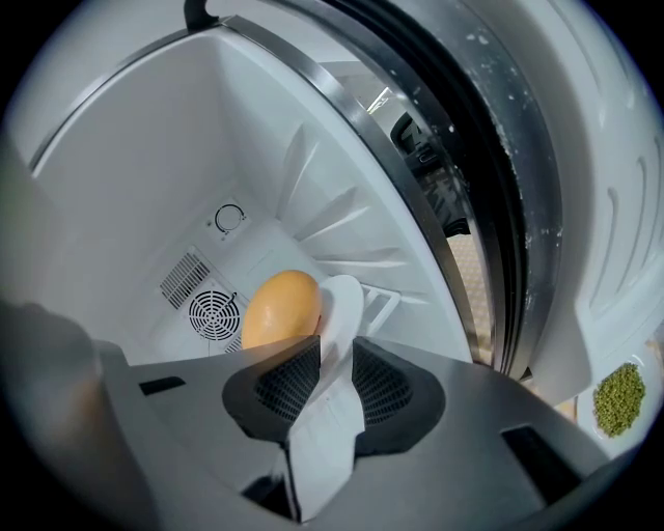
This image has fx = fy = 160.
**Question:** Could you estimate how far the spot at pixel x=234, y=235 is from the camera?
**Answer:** around 8.7 inches

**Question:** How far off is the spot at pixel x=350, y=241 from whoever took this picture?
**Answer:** around 4.6 inches

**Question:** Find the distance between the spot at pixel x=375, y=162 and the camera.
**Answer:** around 2.5 inches

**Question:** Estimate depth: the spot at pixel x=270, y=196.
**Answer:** around 6.6 inches

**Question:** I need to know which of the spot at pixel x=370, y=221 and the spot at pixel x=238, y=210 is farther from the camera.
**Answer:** the spot at pixel x=238, y=210

